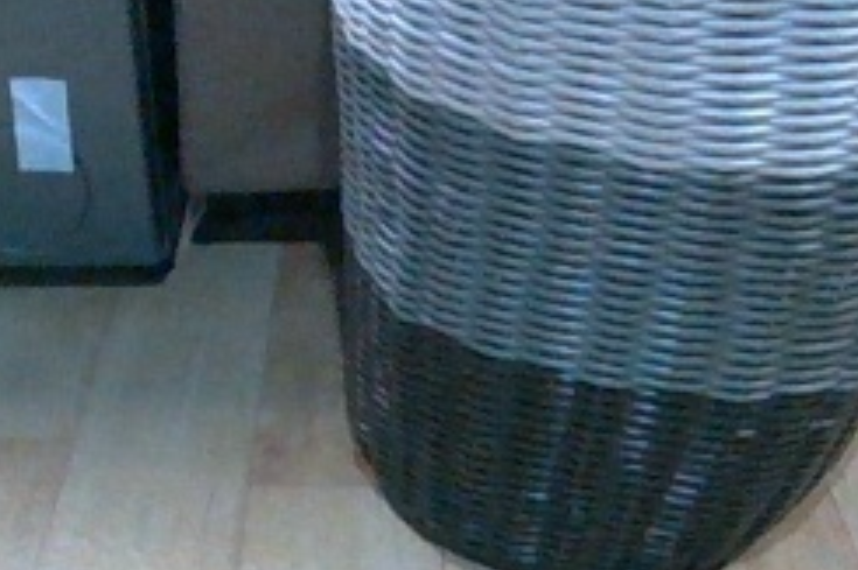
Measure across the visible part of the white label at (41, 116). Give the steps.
Real size ≈ 7.1 cm
Opposite edges: (38, 80), (48, 174)
Size in pixels = sqrt((48 - 38)^2 + (174 - 80)^2) = 95 px
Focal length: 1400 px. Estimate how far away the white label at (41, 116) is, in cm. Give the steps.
Distance from the camera = focal length * real size / size in pixels = 1400 * 7.1 / 95 = 104.6 cm
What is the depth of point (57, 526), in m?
0.891
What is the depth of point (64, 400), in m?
1.007
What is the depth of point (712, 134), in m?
0.656
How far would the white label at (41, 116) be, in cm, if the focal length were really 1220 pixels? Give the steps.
Distance from the camera = focal length * real size / size in pixels = 1220 * 7.1 / 95 = 91.2 cm
